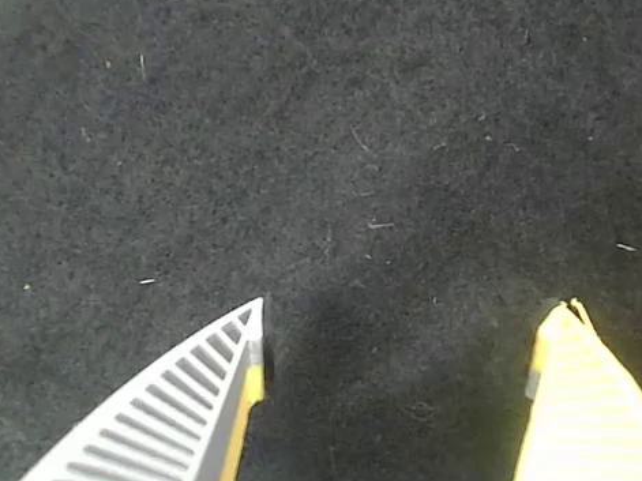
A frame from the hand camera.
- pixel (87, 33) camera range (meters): 0.14
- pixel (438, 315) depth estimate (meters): 0.15
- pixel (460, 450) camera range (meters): 0.15
